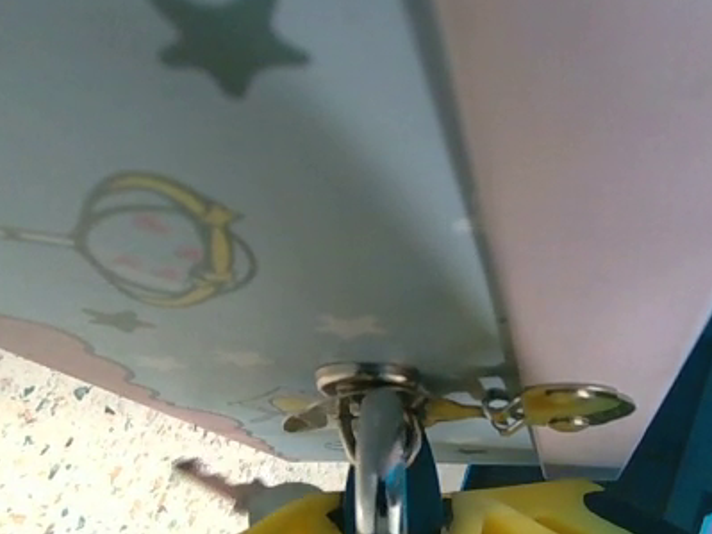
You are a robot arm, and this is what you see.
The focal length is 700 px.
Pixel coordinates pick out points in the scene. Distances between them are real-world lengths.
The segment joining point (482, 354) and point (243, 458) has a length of 176 mm.
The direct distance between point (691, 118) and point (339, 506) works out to 64 mm.
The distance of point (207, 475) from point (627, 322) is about 177 mm.
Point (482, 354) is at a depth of 72 mm.
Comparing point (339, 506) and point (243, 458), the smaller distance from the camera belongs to point (339, 506).
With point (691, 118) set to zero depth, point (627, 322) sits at 23 mm.
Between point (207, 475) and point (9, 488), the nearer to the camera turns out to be point (9, 488).
